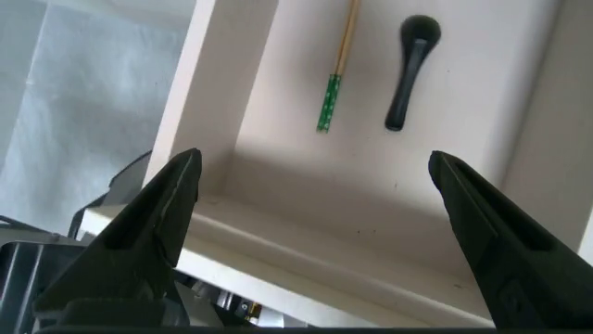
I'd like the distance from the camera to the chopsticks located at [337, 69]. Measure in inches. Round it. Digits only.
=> 15
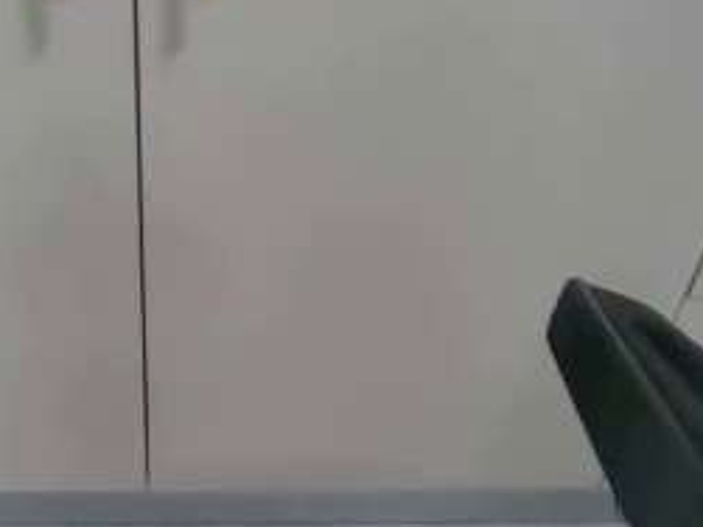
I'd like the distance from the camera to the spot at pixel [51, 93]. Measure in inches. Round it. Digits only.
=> 22
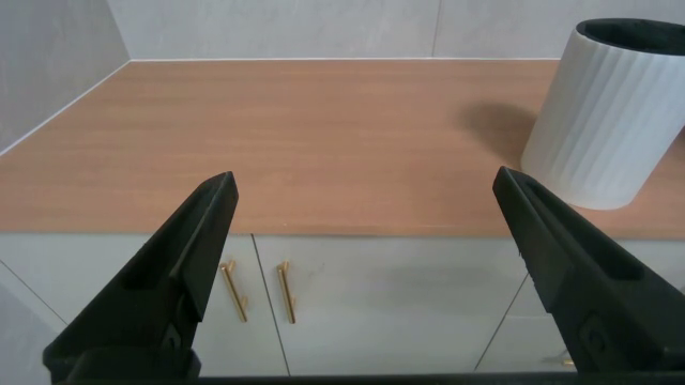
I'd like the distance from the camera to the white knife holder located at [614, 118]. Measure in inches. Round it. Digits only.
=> 15
